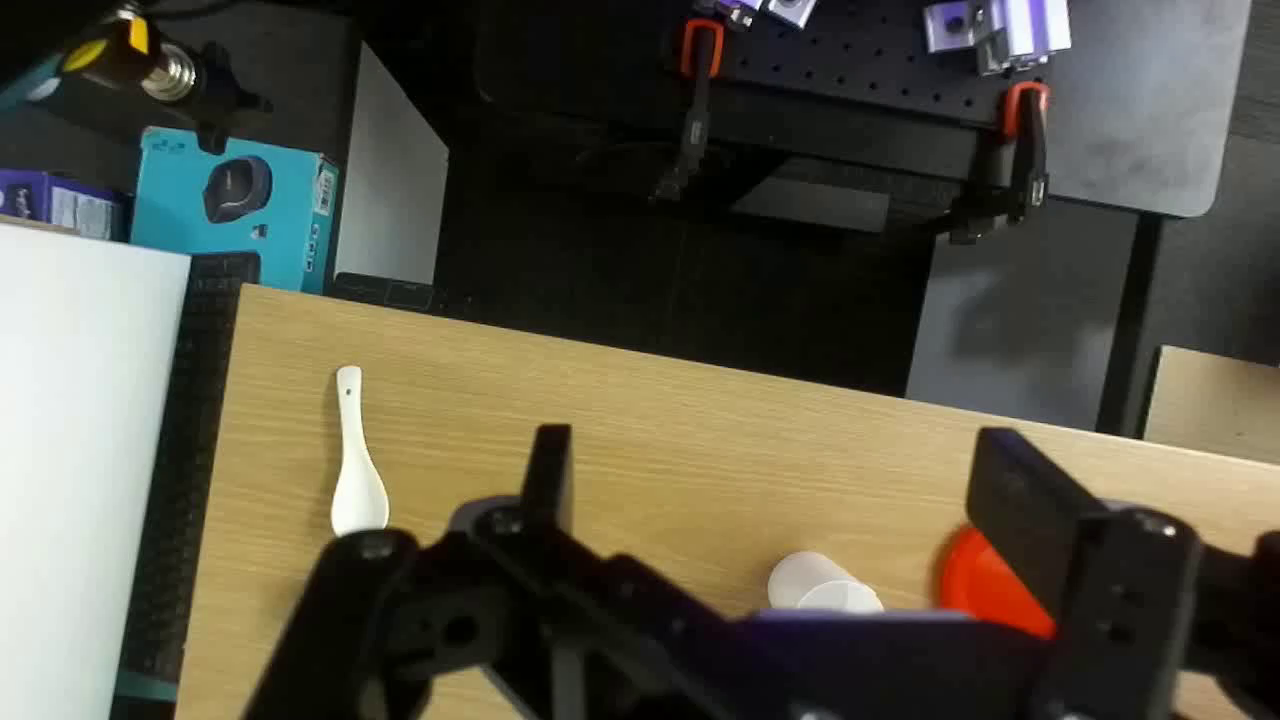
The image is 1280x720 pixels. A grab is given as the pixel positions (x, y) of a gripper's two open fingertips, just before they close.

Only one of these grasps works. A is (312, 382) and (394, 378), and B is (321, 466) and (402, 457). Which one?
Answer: B

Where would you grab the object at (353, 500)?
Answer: [[334, 442], [385, 441]]

